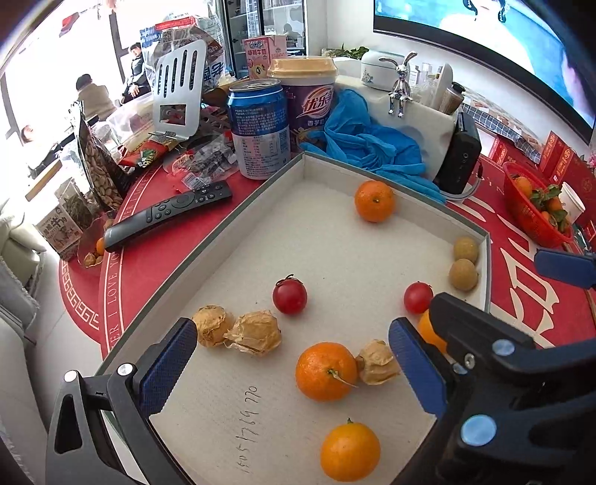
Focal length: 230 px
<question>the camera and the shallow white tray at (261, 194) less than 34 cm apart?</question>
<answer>Yes</answer>
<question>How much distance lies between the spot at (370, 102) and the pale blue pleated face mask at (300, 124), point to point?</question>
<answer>I don't see a pale blue pleated face mask.</answer>
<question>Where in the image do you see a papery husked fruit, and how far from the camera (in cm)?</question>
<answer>(376, 362), 10.9 cm</answer>
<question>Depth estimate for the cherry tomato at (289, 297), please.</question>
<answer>~14.0 cm</answer>
